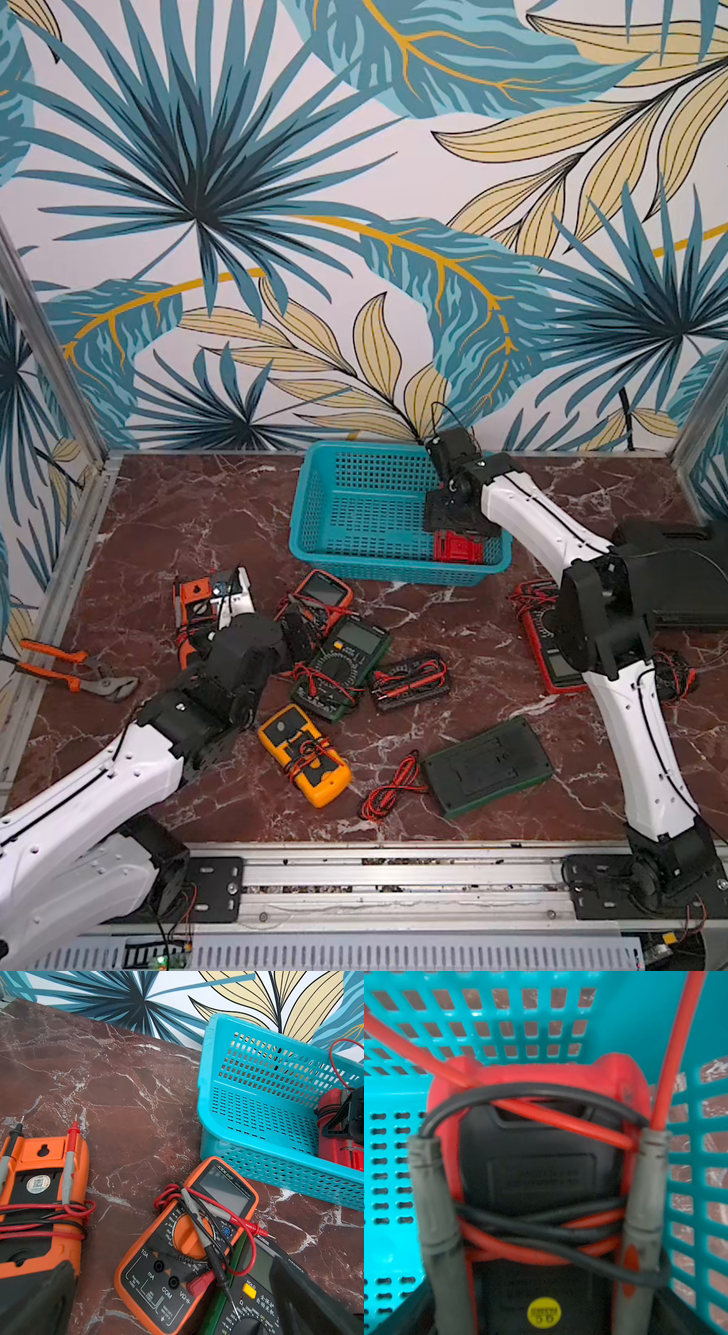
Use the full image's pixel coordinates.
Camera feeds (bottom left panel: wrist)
* **forward distance from the gripper tips along the gripper's pointing direction to the red multimeter @ column 355, row 1156:** 7.2 inches
* **the red multimeter @ column 355, row 1156 side-to-side offset from the fingertips:** 9.9 inches to the right
